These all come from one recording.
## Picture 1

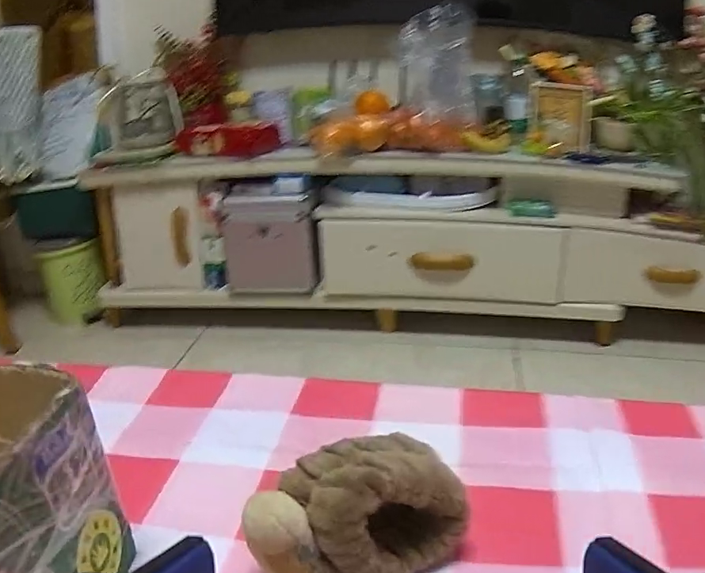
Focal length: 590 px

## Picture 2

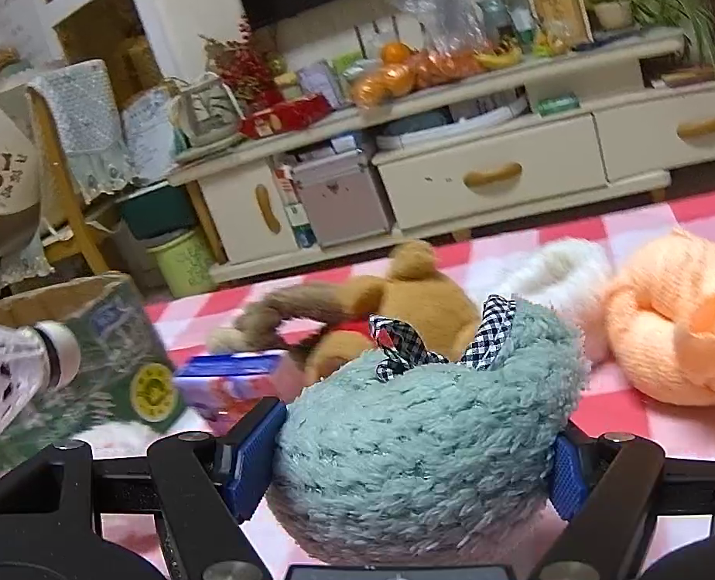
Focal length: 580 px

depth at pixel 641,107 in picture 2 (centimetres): 113
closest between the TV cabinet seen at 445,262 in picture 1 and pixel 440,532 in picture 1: pixel 440,532 in picture 1
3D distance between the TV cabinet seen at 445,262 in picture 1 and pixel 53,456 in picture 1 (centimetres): 109
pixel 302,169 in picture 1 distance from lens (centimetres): 124
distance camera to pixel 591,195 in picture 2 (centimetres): 126
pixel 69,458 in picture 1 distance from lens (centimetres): 20
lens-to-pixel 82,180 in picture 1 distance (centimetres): 132
